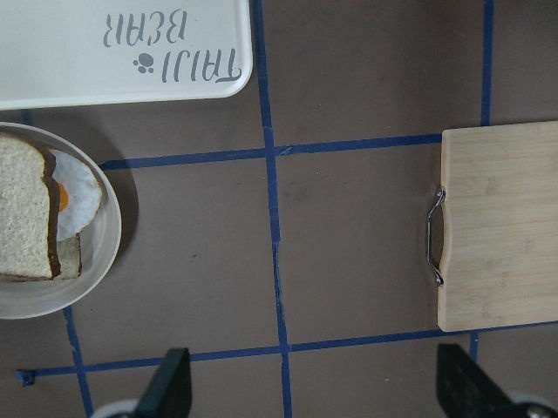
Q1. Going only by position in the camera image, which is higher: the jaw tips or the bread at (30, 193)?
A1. The bread at (30, 193)

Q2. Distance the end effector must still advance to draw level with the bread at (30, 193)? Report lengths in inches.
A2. About 9.0 in

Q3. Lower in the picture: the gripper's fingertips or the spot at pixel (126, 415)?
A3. The spot at pixel (126, 415)

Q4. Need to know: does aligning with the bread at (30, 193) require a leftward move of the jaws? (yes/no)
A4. Yes

